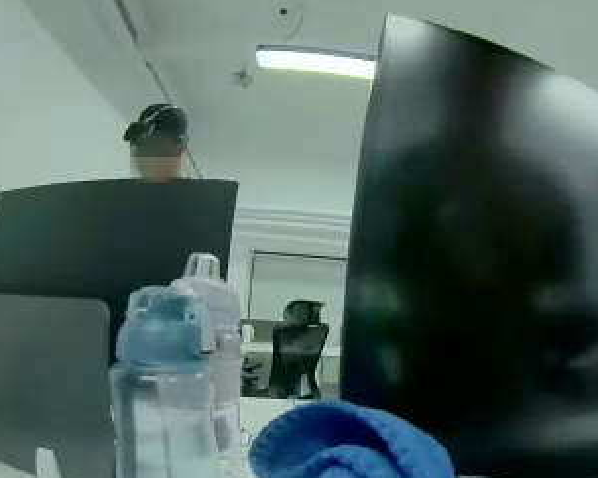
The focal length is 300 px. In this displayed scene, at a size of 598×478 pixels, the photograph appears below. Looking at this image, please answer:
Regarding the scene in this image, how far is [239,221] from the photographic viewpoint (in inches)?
134.93

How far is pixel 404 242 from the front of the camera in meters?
0.173

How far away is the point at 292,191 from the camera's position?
352.6cm

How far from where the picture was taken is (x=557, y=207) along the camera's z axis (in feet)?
0.543

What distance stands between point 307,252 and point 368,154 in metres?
3.450

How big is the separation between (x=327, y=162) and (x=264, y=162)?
694 mm

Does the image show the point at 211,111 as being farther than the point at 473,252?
Yes

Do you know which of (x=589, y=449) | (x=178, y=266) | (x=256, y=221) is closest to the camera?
(x=589, y=449)

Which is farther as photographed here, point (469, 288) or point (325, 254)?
point (325, 254)

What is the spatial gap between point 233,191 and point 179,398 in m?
0.376

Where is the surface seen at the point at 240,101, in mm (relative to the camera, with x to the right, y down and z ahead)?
(-681, -1491, 3492)

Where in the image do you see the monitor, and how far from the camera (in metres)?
(547, 313), 0.148 metres

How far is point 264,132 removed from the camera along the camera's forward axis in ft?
12.040

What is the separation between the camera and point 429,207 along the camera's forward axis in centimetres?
17.7

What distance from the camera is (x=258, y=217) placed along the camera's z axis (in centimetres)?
330.0

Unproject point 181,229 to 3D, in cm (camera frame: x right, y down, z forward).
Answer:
(-19.5, -2.1, 53.9)

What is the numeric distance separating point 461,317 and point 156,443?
24.6 cm

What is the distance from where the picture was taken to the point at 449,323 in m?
0.158
